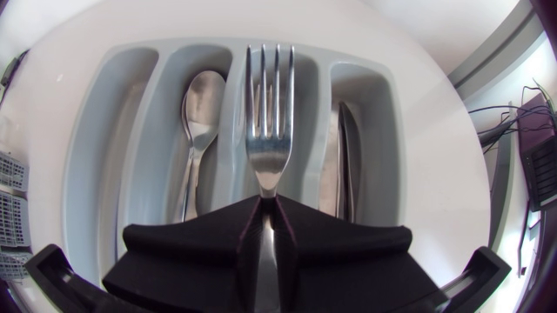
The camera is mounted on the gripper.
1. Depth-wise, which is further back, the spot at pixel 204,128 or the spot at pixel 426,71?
From the camera's viewpoint, the farther of the spot at pixel 204,128 and the spot at pixel 426,71 is the spot at pixel 426,71.
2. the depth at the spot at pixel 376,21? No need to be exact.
The distance between the camera and the spot at pixel 376,21 comes out to 0.26 m.
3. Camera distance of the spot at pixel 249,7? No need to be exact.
The camera is separated from the spot at pixel 249,7 by 0.24 m.
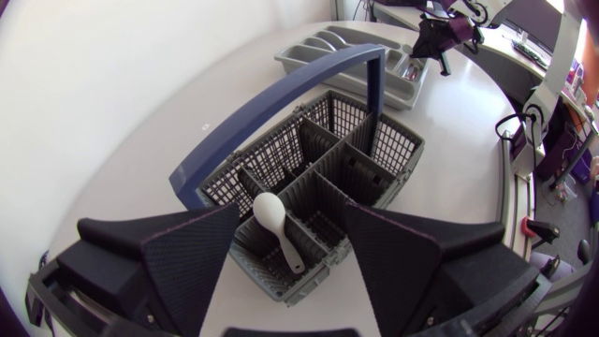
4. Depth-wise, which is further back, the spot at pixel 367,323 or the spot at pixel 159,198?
From the camera's viewpoint, the farther of the spot at pixel 367,323 and the spot at pixel 159,198 is the spot at pixel 159,198.
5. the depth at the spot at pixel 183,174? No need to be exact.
The distance between the camera and the spot at pixel 183,174 comes out to 0.11 m.
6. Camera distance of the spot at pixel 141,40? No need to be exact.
The camera is separated from the spot at pixel 141,40 by 0.45 m.
